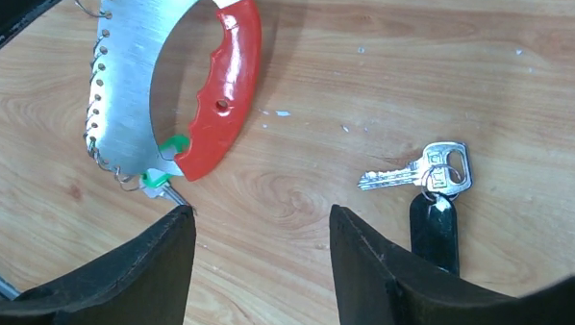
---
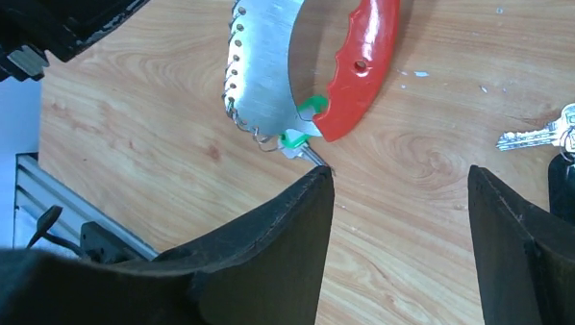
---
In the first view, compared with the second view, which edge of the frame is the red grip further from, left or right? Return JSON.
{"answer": "right"}
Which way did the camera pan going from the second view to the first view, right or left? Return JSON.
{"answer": "right"}
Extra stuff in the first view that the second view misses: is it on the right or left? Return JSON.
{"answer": "right"}
